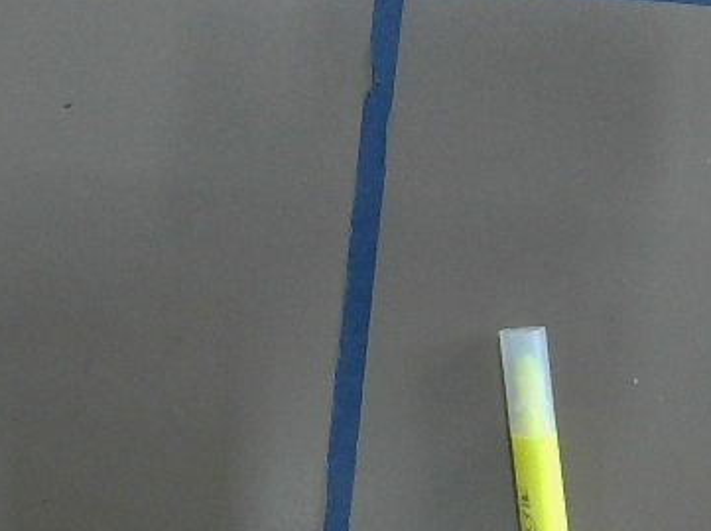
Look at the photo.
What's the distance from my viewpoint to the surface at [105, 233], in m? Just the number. 0.321
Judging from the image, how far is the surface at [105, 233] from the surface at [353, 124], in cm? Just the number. 9.7
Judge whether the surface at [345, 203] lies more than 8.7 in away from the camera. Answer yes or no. yes
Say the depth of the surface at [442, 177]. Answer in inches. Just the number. 12.7
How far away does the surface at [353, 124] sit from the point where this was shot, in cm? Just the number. 32.1
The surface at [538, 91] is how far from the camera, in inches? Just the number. 12.6
